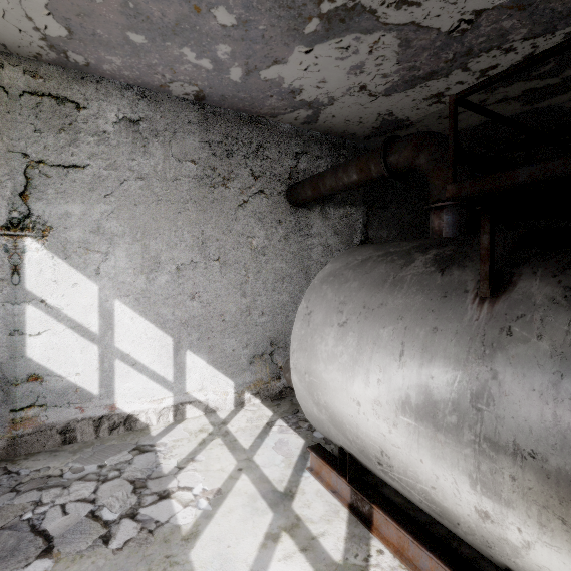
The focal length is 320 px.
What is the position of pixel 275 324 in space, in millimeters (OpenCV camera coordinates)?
(-263, 968, 8065)

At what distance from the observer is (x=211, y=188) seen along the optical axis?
706 centimetres

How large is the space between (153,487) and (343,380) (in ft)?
11.1

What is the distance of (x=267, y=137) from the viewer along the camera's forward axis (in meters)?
7.70

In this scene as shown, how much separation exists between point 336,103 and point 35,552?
874 cm

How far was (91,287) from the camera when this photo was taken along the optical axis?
6.00 metres

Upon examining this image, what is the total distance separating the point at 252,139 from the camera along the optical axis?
295 inches

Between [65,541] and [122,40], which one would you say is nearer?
[65,541]

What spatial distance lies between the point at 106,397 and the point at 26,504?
6.79 feet

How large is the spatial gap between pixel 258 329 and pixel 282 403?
1.89m

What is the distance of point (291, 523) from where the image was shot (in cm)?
425

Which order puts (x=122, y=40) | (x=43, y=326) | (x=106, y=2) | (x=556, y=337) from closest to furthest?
(x=556, y=337) → (x=106, y=2) → (x=122, y=40) → (x=43, y=326)

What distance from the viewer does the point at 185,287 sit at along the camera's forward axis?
688 cm

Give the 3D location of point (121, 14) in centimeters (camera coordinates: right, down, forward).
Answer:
(-235, -389, 441)

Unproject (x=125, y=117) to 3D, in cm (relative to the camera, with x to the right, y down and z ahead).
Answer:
(-315, -330, 613)

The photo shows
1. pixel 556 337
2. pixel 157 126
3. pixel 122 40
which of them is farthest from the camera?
pixel 157 126

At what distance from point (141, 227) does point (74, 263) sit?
1377 millimetres

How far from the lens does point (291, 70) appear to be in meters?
5.76

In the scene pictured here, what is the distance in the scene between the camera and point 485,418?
2571 mm

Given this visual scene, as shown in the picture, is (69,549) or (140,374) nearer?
(69,549)

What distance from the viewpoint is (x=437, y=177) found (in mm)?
4504

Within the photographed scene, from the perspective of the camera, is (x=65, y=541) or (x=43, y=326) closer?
(x=65, y=541)

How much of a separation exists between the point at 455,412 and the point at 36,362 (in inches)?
257
